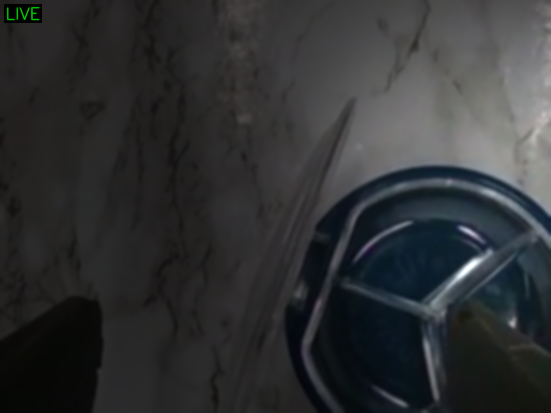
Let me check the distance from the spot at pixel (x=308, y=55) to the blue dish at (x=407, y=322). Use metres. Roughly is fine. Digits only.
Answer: 0.07
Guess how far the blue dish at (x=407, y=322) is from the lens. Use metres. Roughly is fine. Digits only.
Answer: 0.20
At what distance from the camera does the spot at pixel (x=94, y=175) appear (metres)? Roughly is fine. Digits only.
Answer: 0.21
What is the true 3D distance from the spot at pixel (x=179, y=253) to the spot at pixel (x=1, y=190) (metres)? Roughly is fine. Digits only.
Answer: 0.05
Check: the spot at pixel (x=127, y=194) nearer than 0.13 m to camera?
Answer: no
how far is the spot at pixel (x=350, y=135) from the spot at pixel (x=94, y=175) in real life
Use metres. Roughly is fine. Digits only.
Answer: 0.07
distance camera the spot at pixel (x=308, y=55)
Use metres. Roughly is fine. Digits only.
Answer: 0.21
